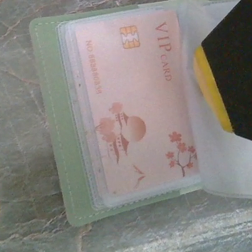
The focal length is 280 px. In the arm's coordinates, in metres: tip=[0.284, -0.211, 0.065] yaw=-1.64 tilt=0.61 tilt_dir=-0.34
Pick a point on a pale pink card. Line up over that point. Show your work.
Pale pink card: at (133, 105)
Spot straight below the gripper: (116, 166)
Gap right in the picture: about 0.008 m
Gap up in the picture: about 0.031 m
Picture right, in the arm's axes = (cos(yaw), sin(yaw)) = (cos(-1.64), sin(-1.64)) = (-0.069, -0.998)
Picture up, in the arm's axes = (-sin(yaw), cos(yaw)) = (0.998, -0.069)
Move = gap right * picture right + gap up * picture up = 0.008 * (-0.069, -0.998) + 0.031 * (0.998, -0.069) = (0.030, -0.010) m
Goal = tip + move = (0.284, -0.211) + (0.030, -0.010) = (0.314, -0.221) m
Distance to move = sqrt(0.030^2 + (-0.010)^2) = 0.032 m
Lined up already (within 0.02 m)? 0.032 >= 0.02, so no
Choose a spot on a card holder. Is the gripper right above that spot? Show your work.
Card holder: at (51, 127)
Spot straight below the gripper: (116, 166)
Gap right in the picture: about -0.033 m
Gap up in the picture: about 0.020 m
Picture right, in the arm's axes = (cos(yaw), sin(yaw)) = (cos(-1.64), sin(-1.64)) = (-0.069, -0.998)
Picture up, in the arm's axes = (-sin(yaw), cos(yaw)) = (0.998, -0.069)
Move = gap right * picture right + gap up * picture up = -0.033 * (-0.069, -0.998) + 0.020 * (0.998, -0.069) = (0.022, 0.032) m
Goal = tip + move = (0.284, -0.211) + (0.022, 0.032) = (0.306, -0.179) m
Distance to move = sqrt(0.022^2 + 0.032^2) = 0.039 m
Lined up (within 0.02 m)? 0.039 >= 0.02, so no
